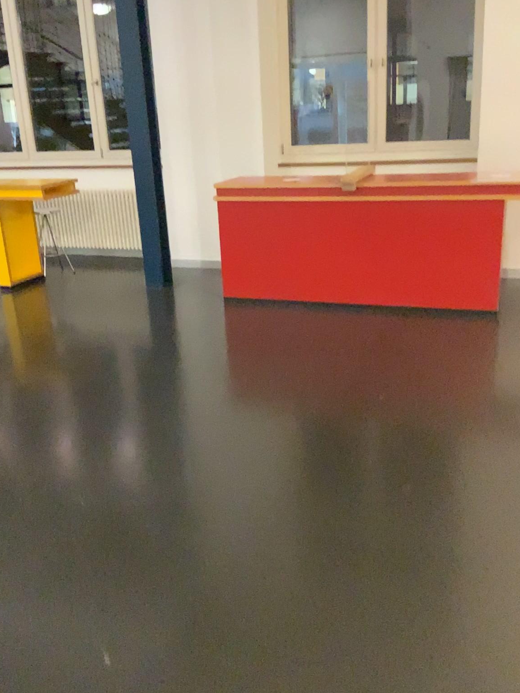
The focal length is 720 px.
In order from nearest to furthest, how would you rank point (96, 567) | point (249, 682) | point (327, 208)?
point (249, 682) < point (96, 567) < point (327, 208)

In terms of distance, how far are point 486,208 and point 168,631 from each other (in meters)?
3.53

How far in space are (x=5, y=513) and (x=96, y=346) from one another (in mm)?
1879

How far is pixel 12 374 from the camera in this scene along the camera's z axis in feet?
13.6

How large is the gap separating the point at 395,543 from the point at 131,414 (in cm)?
160

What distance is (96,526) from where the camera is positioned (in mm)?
2624

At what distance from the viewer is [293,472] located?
116 inches

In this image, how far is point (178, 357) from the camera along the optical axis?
429 cm

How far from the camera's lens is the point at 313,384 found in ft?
12.5

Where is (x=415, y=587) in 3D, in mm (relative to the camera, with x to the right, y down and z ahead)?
(478, 741, 2214)

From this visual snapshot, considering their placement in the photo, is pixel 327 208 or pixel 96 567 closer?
pixel 96 567

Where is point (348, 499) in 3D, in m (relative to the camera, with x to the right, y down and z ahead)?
(0.33, 0.58, 2.72)

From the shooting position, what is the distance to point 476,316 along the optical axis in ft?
15.9

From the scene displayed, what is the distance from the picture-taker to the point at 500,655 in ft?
6.34

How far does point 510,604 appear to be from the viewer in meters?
2.12

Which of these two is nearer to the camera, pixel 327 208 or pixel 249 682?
pixel 249 682

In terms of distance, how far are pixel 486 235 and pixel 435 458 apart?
221 centimetres

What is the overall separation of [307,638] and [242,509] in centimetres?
72

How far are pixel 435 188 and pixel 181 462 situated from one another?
106 inches

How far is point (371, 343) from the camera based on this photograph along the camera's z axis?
4.37 meters

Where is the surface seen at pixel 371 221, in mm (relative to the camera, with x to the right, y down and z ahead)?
(767, -858, 4937)

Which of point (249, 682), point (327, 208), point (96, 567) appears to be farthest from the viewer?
point (327, 208)
